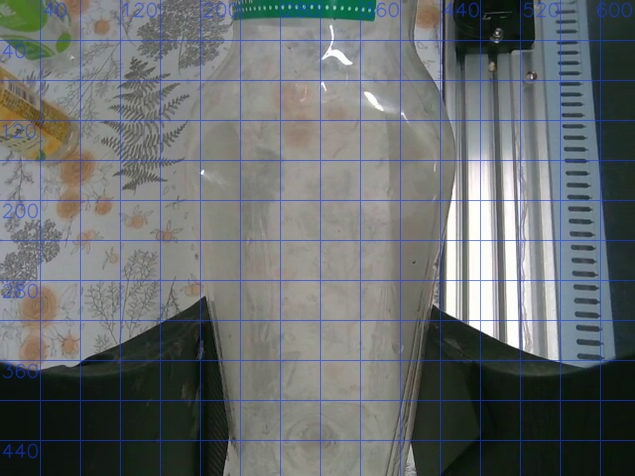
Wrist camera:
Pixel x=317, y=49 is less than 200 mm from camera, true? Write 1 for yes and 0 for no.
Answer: 1
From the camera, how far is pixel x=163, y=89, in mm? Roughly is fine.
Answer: It's 416 mm away.
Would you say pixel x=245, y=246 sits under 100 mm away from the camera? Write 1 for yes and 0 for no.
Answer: 1
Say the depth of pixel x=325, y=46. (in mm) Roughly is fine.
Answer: Approximately 72 mm.
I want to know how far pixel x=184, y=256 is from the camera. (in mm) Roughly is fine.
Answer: 369 mm or so.
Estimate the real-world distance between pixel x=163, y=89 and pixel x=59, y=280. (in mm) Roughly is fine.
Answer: Close to 223 mm.
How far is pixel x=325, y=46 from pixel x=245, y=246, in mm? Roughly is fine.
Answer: 42 mm or so.
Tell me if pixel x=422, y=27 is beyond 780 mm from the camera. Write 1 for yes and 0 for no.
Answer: 0
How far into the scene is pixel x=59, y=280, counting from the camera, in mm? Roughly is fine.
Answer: Pixel x=59, y=280 sits about 381 mm away.
